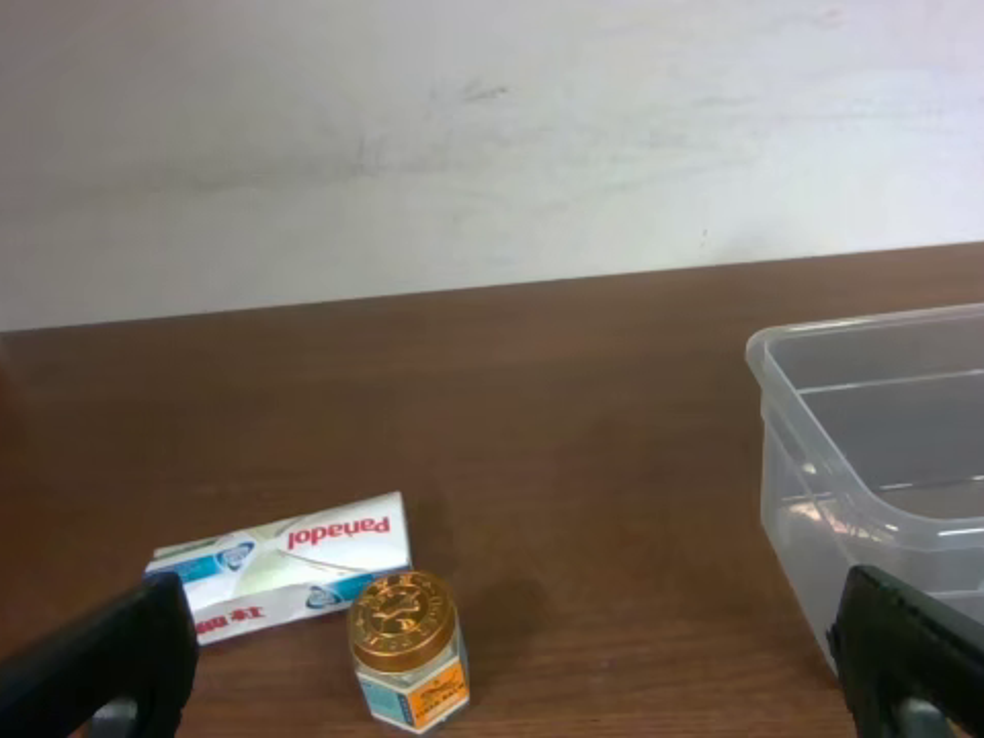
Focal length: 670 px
Operator: Compute the distance along the gripper's forward axis from the finger tips to the small gold-lidded jar at x=406, y=644. Report lengths in m. Use a full sentence.
Robot: Projected onto the approach axis, the distance from the fingertips to the small gold-lidded jar at x=406, y=644 comes to 0.096 meters.
Operator: What left-right shift would put the TCP in line with the small gold-lidded jar at x=406, y=644 (m)? Use a full sentence.
Robot: I need to move sideways to line up with the small gold-lidded jar at x=406, y=644, and the move is 0.040 meters left.
